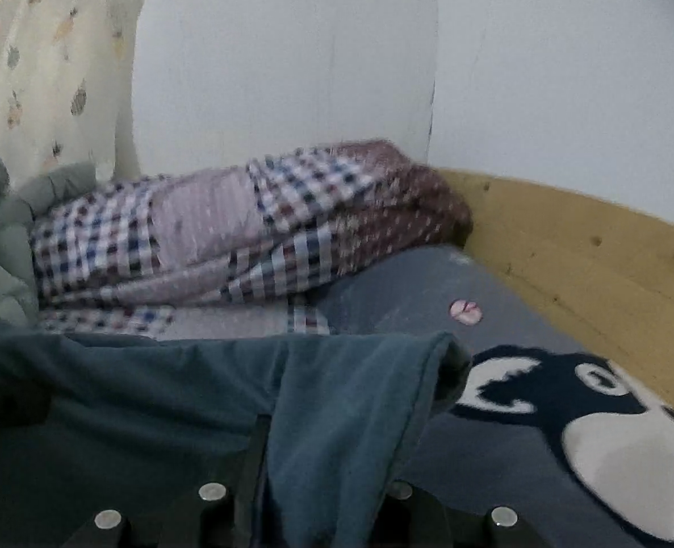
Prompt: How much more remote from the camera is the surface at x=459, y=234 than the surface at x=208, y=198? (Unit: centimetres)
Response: roughly 11.0 centimetres

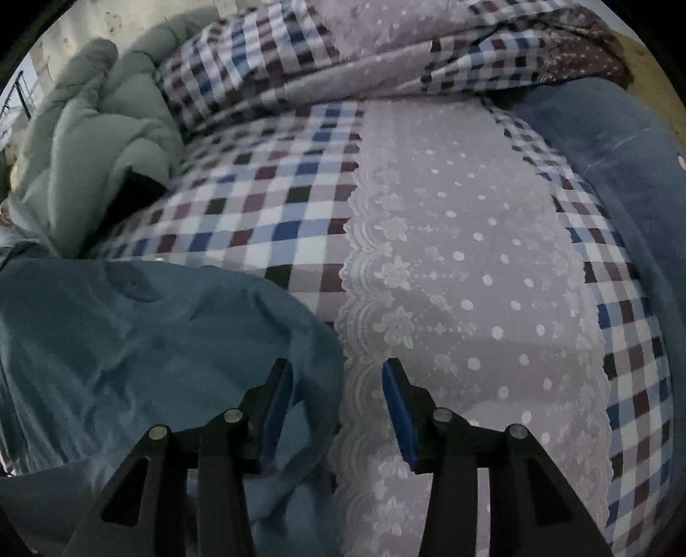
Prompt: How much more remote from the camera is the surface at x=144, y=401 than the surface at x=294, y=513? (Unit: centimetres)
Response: roughly 4.0 centimetres

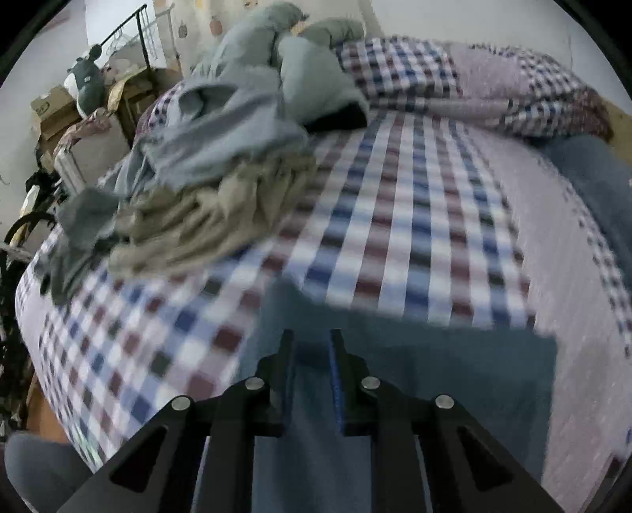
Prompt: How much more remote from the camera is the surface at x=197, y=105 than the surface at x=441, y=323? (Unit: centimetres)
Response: roughly 15.3 centimetres

